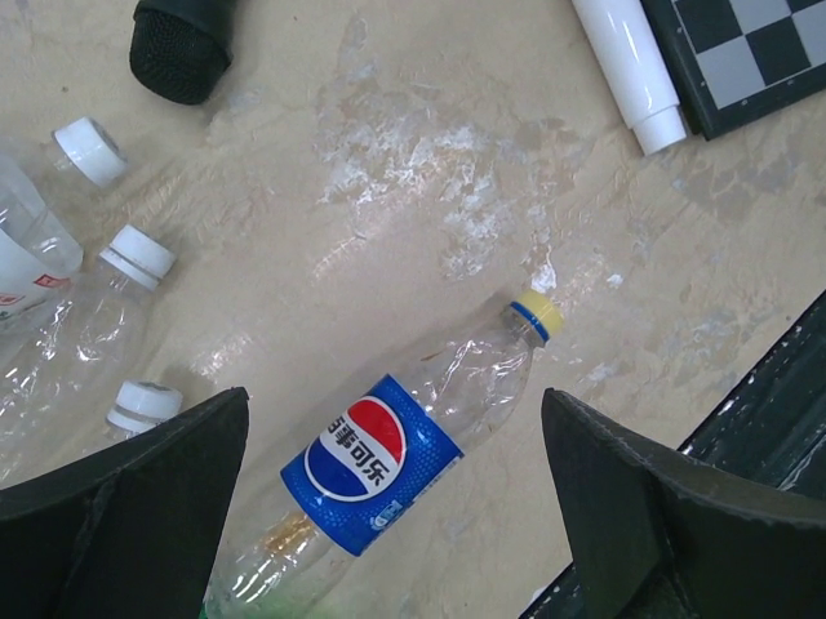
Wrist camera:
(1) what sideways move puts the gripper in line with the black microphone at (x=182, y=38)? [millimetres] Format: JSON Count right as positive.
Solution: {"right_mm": -112}
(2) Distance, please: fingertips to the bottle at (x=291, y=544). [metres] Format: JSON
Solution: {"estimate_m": 0.154}
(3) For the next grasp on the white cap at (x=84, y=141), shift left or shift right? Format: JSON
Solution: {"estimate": "left"}
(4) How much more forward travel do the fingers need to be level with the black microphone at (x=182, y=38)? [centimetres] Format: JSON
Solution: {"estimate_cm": 19.3}
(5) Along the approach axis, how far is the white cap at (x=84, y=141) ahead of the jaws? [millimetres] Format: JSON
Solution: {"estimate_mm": 140}
